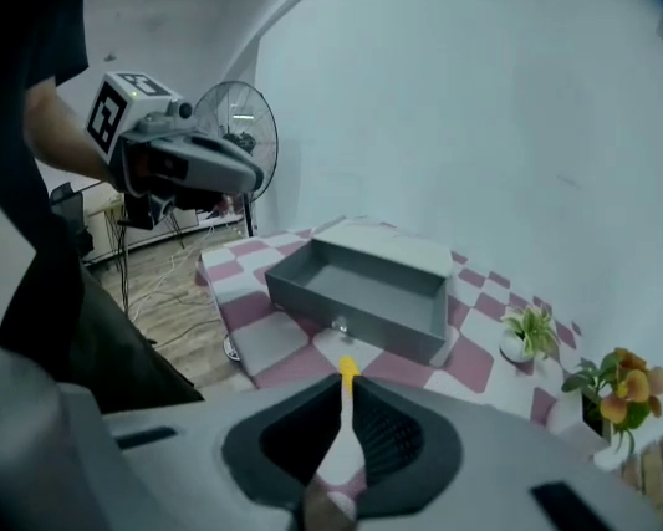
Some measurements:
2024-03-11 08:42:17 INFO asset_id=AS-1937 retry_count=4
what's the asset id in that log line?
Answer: AS-1937
quick q: the spot at pixel (228, 295) under 200 mm from the cam? Reply YES or NO.
Answer: NO
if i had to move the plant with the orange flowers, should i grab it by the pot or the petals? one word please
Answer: pot
Along the viewing direction, how far away is the spot at pixel (386, 259)? I need it in mm.
Answer: 283 mm
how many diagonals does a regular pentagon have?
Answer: five diagonals
Camera-to-spot at pixel (422, 128) range? I need it in mm.
Answer: 471 mm
Guess how far the container at (363, 295) is from the lens. I need it in mm.
Answer: 301 mm
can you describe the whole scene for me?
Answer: an open grey box sits on a table with a pink and white checkered cloth, with two potted plants off to the right. on the left, someone in dark clothes is holding a gripper device with a black and white marker on it, and there's a standing fan behind them. the wall is pale and plain, and the floor looks like wood.
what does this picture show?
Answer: it's a view from over a gripper, looking at a checkered table with an open box and some potted plants, while a person holds another gripper on the left.
